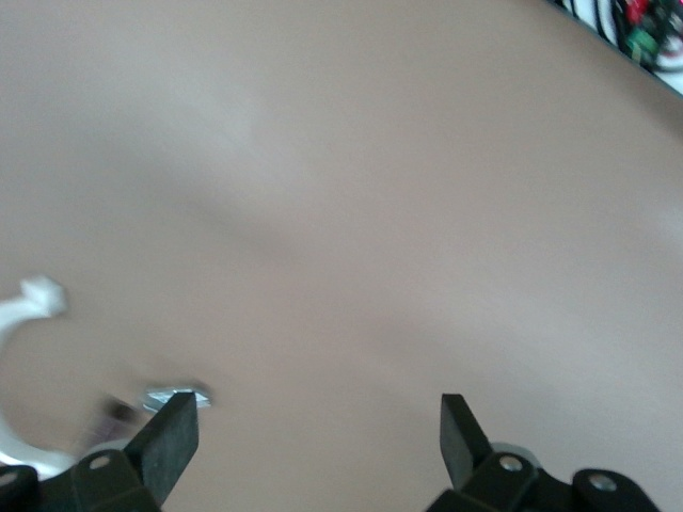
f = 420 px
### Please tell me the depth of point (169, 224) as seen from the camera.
0.395 meters

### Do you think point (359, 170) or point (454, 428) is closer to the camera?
point (454, 428)

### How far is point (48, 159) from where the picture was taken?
0.395 meters

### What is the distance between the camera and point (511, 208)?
0.384 meters

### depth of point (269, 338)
0.398 meters

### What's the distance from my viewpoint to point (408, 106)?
0.381 meters

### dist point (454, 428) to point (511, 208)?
0.299 meters

